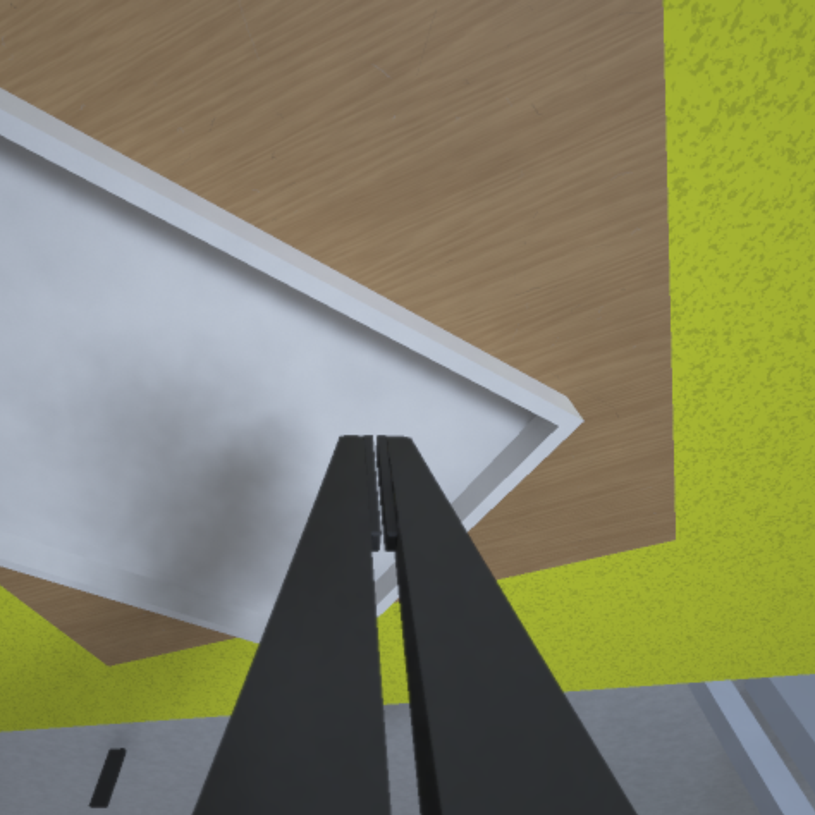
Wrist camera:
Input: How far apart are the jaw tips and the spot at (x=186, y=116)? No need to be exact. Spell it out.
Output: one hundred thirty-eight millimetres
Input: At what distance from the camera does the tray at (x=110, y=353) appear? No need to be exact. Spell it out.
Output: two hundred nineteen millimetres
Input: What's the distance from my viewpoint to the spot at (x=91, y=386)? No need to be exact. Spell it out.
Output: two hundred twenty-nine millimetres
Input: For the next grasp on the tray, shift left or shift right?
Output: left
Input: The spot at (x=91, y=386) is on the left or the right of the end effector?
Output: left
